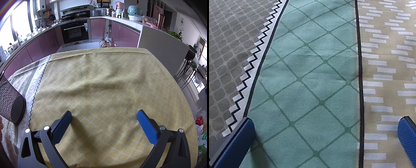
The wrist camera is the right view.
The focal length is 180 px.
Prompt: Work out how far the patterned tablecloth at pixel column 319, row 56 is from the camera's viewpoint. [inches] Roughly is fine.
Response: approx. 6 in

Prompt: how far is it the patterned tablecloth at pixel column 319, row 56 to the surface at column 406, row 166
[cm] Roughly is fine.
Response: approx. 11 cm

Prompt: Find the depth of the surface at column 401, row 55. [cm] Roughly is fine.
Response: approx. 14 cm

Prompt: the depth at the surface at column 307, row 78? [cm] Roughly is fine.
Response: approx. 14 cm

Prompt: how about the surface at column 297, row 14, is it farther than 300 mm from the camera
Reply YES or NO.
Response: NO

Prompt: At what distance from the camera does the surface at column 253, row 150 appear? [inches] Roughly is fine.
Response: approx. 4 in

